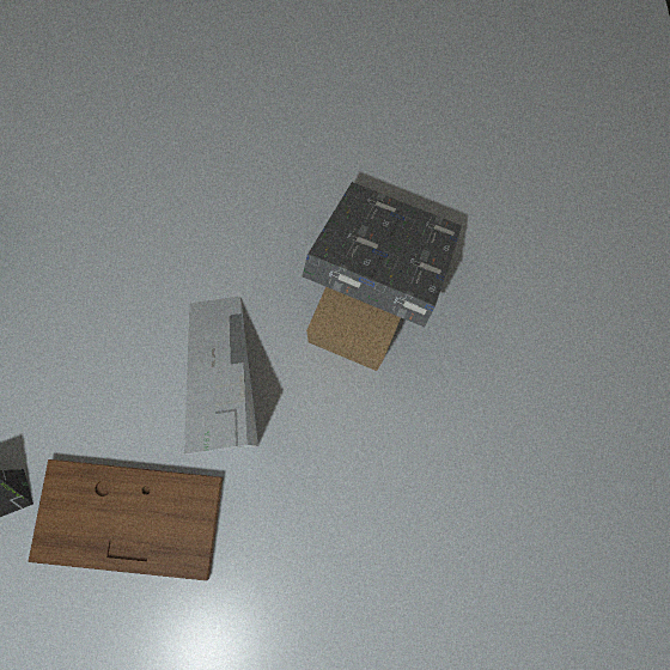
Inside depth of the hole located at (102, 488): 0.004 m
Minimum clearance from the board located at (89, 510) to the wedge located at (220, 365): 0.016 m
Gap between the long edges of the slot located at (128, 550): 0.013 m
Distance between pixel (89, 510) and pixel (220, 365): 0.148 m
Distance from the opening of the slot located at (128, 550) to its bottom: 0.003 m
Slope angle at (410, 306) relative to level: 60°
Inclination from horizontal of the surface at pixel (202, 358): 29°
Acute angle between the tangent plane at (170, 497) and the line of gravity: 90°
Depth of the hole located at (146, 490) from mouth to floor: 0.004 m
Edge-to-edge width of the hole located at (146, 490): 0.007 m
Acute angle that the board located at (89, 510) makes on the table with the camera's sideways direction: 6°
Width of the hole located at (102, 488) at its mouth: 0.012 m
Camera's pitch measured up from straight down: 12°
